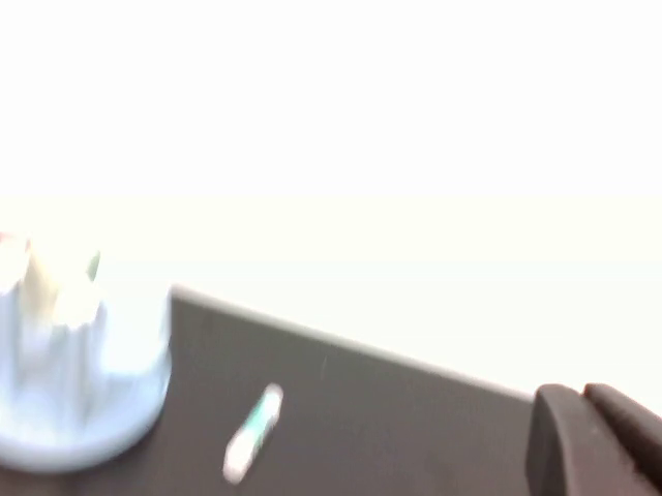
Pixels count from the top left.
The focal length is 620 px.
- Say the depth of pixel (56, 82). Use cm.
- 68.4 cm
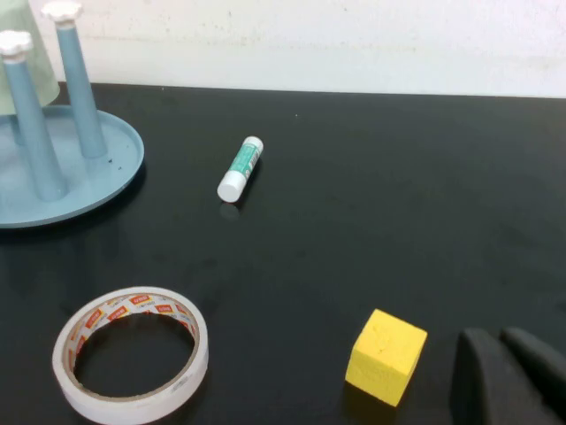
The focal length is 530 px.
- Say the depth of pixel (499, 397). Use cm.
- 8.5 cm
